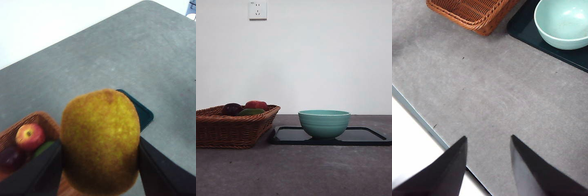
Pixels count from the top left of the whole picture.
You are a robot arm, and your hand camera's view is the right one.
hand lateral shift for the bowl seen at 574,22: Right by 0.160m.
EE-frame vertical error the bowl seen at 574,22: Up by 0.077m.
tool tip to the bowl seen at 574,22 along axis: 0.265m.
